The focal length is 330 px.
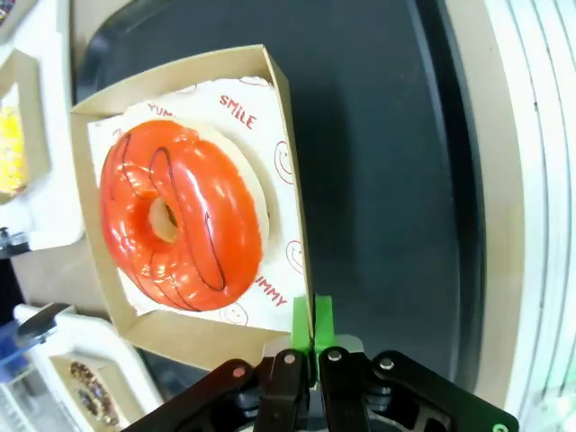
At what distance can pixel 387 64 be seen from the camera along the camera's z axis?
0.156m

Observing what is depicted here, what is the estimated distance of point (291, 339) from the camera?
11.5cm

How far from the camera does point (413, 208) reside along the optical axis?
0.170 metres

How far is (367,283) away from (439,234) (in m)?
0.051

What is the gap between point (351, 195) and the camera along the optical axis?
0.180 m

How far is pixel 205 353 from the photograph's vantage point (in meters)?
0.158

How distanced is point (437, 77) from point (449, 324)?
0.144 m

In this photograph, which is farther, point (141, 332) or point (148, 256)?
point (141, 332)

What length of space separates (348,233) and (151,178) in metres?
0.113

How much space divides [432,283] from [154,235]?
15.2cm

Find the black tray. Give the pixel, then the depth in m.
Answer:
[377,162], 0.171 m

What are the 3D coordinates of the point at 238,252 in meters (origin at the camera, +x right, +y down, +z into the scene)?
(-0.018, 0.012, 0.120)

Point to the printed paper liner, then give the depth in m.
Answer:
[270,162], 0.128 m

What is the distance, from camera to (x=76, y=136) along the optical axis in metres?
0.145

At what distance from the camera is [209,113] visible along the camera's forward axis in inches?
5.06

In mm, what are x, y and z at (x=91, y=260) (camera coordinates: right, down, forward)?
(-189, 38, 273)

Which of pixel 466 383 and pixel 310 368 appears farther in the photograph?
pixel 466 383

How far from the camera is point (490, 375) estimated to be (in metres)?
0.173

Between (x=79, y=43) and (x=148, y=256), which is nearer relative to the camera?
(x=148, y=256)
